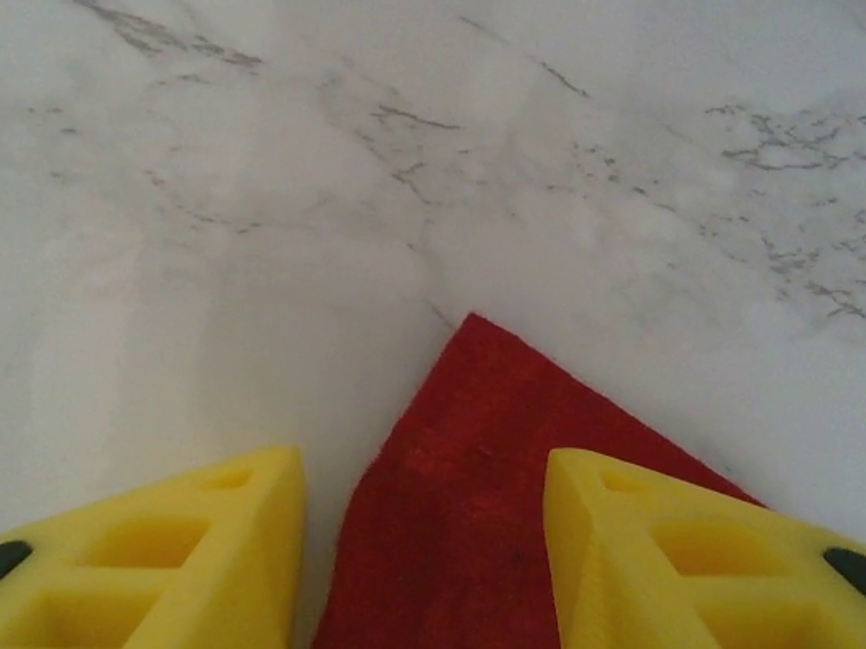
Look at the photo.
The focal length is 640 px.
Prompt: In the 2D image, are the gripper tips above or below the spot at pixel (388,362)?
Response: below

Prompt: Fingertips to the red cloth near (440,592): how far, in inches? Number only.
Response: 0.7

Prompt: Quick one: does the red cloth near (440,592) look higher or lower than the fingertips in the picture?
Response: lower

